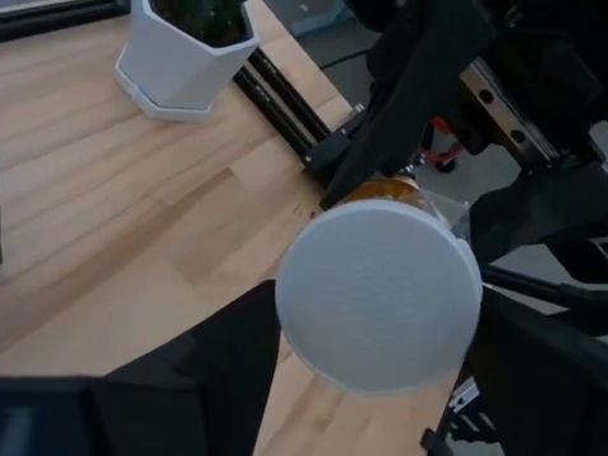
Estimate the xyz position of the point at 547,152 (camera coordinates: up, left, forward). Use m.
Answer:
(0.030, -0.096, 0.154)

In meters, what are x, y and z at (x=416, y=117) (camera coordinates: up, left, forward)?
(0.037, -0.038, 0.135)

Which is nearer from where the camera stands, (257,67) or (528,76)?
(528,76)

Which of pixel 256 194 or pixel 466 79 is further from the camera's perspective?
pixel 256 194

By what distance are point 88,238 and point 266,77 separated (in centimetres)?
38.3

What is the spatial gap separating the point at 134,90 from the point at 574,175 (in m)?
0.510

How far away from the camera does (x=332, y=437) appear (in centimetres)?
49.1

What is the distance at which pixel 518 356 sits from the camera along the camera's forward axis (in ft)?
0.245

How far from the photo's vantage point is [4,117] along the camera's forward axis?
0.451 metres

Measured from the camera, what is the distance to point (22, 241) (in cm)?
41.3

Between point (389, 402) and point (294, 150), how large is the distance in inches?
15.76

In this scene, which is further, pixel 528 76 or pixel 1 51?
pixel 1 51

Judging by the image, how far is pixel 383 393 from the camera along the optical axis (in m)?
0.093

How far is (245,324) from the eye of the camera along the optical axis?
0.078 meters

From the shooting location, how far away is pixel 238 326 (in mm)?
77

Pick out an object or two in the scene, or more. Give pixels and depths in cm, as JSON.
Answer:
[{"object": "white cap", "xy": [376, 298], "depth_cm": 8.9}]

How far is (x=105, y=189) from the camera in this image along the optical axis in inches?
18.66

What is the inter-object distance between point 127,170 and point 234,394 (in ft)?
1.560
